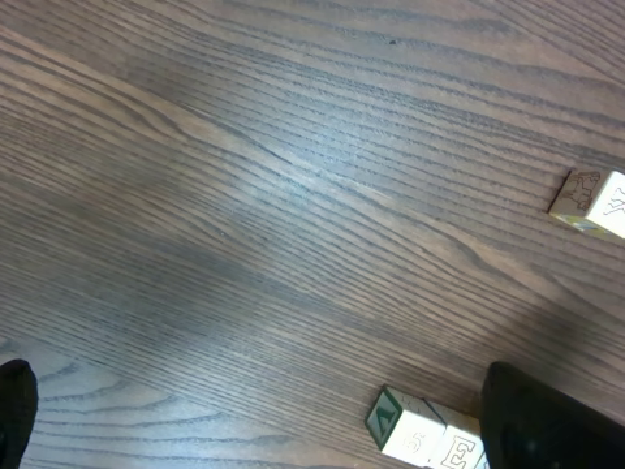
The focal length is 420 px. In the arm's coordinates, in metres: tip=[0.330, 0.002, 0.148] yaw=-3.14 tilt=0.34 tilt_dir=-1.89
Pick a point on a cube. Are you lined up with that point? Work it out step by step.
Cube: pixel (460, 451)
Where the gripper would land: (220, 256)
Gap right in the image ≈ 0.143 m
Gap up in the image ≈ -0.115 m
Image right, in the arm's axes = (cos(yaw), sin(yaw)) = (cos(-3.14), sin(-3.14)) = (-1.000, -0.002)
Image up, in the arm's axes = (-sin(yaw), cos(yaw)) = (0.002, -1.000)
Move = gap right × image right + gap up × image up = 0.143 × (-1.000, -0.002) + (-0.115) × (0.002, -1.000) = (-0.143, 0.115) m
New position = tip + move = (0.330, 0.002) + (-0.143, 0.115) = (0.187, 0.117) m
Distance to move = √((-0.143)² + 0.115²) = 0.184 m
Lined up (within 0.02 m)? 0.184 ≥ 0.02, so no
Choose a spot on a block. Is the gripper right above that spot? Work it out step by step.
Block: pixel (602, 201)
Where the gripper would land: (220, 256)
Gap right in the image ≈ 0.213 m
Gap up in the image ≈ 0.036 m
Image right, in the arm's axes = (cos(yaw), sin(yaw)) = (cos(-3.14), sin(-3.14)) = (-1.000, -0.002)
Image up, in the arm's axes = (-sin(yaw), cos(yaw)) = (0.002, -1.000)
Move = gap right × image right + gap up × image up = 0.213 × (-1.000, -0.002) + 0.036 × (0.002, -1.000) = (-0.213, -0.036) m
New position = tip + move = (0.330, 0.002) + (-0.213, -0.036) = (0.117, -0.034) m
Distance to move = √((-0.213)² + (-0.036)²) = 0.216 m
Lined up (within 0.02 m)? 0.216 ≥ 0.02, so no
